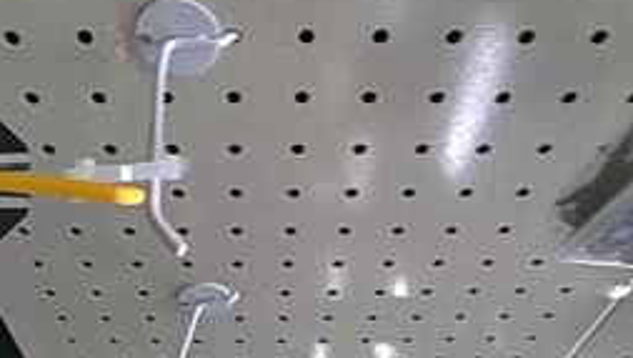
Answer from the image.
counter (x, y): No counter in view.
